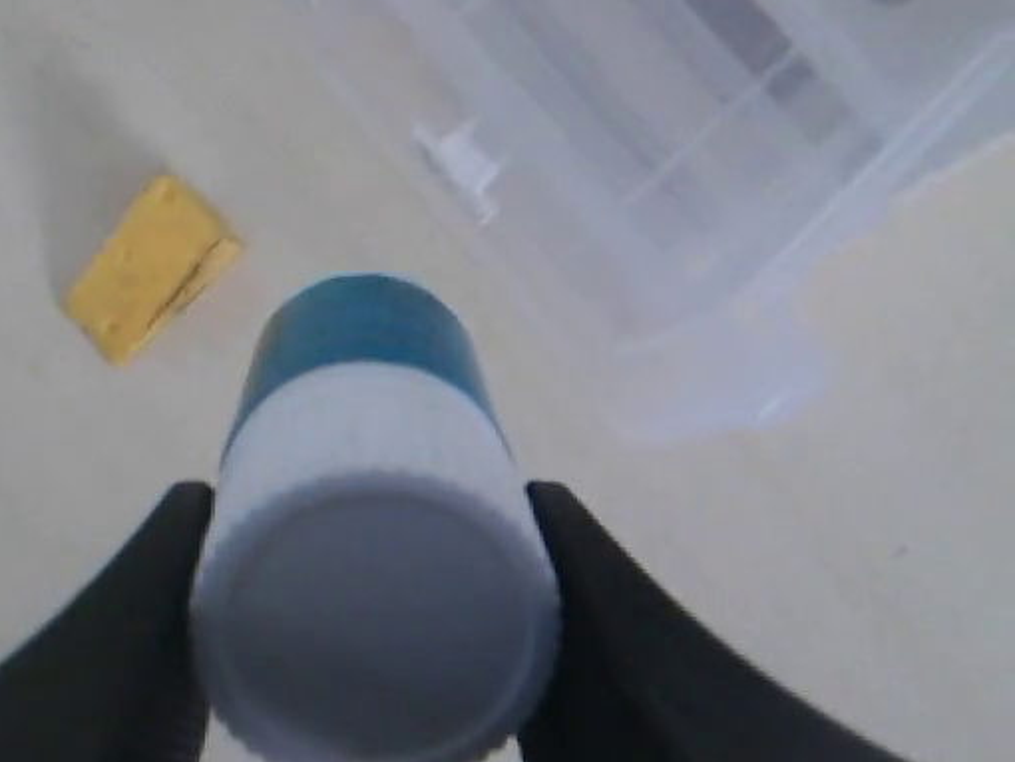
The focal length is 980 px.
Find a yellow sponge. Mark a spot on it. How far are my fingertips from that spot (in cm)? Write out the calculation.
Where the fingertips would meet: pixel (370, 552), depth ≈ 12.0 cm
Yellow sponge: pixel (172, 243), depth ≈ 35.7 cm
Ahead = object depth - fingertip depth = 35.7 - 12.0 = 23.7 cm
Right of the fingertips ≈ -7.3 cm
Down from the fingertips ≈ -4.9 cm
Distance = √(ahead² + right² + down²) = √(23.7² + (-7.3)² + (-4.9)²) = 25.3 cm
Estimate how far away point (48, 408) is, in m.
0.37
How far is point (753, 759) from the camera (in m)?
0.07
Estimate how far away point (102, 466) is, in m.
0.37
